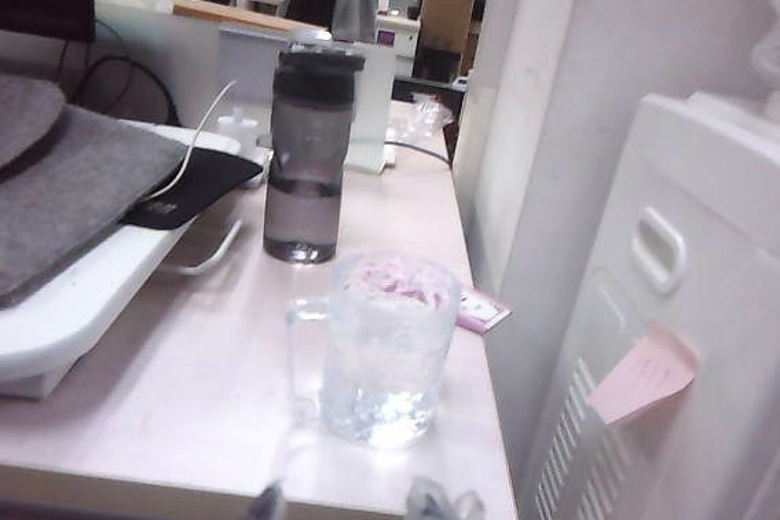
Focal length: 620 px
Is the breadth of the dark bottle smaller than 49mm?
no
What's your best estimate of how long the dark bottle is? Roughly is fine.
194mm
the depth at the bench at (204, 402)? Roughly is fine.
387mm
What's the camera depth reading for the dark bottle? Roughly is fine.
541mm
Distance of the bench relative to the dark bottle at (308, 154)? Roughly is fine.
240mm
